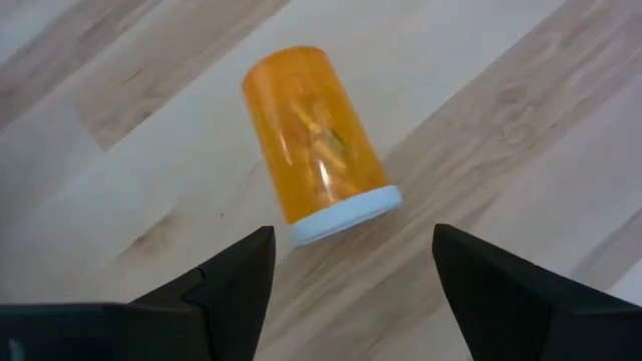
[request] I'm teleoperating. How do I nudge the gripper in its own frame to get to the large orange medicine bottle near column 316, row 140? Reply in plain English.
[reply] It's 0.013 meters left, 0.031 meters up and 0.013 meters forward in the gripper's frame.
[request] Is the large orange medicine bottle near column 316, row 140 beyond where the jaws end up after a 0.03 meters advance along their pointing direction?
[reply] No
